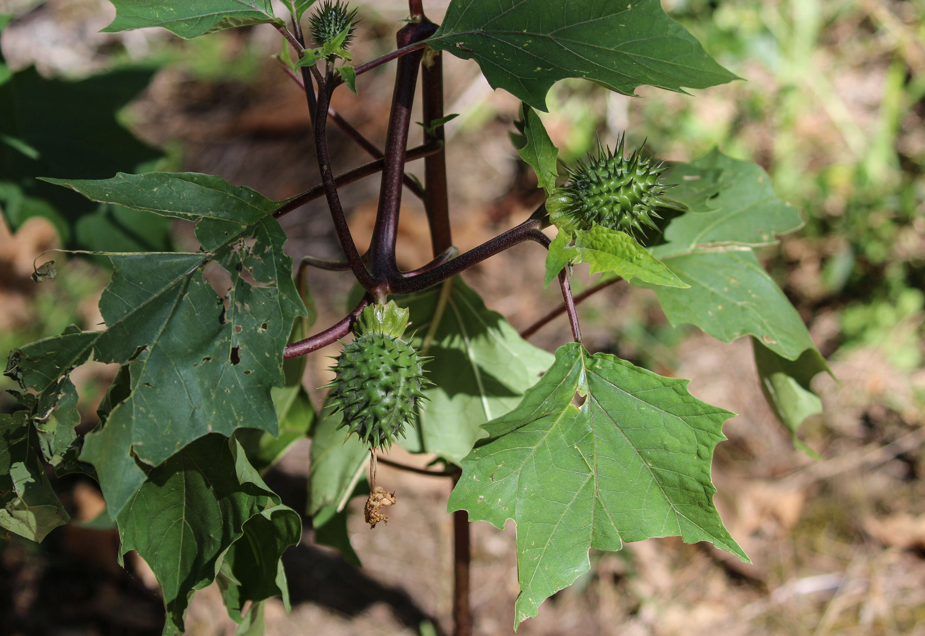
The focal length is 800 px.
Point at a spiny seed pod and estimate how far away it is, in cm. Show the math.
Location: (377, 376)
Endpoints: (372, 446), (387, 304)
Size in pixels = √((387 − 372)² + (446 − 304)²) = 143 px
Physical size ≈ 4.6 cm
Depth = focal length × physical size ÷ size in pixels = 800 × 4.6 ÷ 143 = 25.7 cm
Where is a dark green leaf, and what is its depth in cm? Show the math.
Location: (595, 470)
Endpoints: (470, 518), (728, 412)
Size in pixels = √((728 − 470)² + (518 − 412)²) = 279 px
Physical size ≈ 9.0 cm
Depth = focal length × physical size ÷ size in pixels = 800 × 9.0 ÷ 279 = 25.8 cm
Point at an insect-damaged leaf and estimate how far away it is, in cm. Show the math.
Location: (182, 331)
Endpoints: (107, 506), (246, 190)
Size in pixels = √((246 − 107)² + (506 − 190)²) = 345 px
Physical size ≈ 11.0 cm
Depth = focal length × physical size ÷ size in pixels = 800 × 11.0 ÷ 345 = 25.5 cm
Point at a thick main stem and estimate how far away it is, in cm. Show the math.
Location: (395, 155)
Endpoints: (378, 279), (413, 24)
Size in pixels = √((413 − 378)² + (279 − 24)²) = 257 px
Physical size ≈ 9.2 cm
Depth = focal length × physical size ÷ size in pixels = 800 × 9.2 ÷ 257 = 28.6 cm
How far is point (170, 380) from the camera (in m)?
0.246
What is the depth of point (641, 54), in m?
0.264
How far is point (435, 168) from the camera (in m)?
0.321
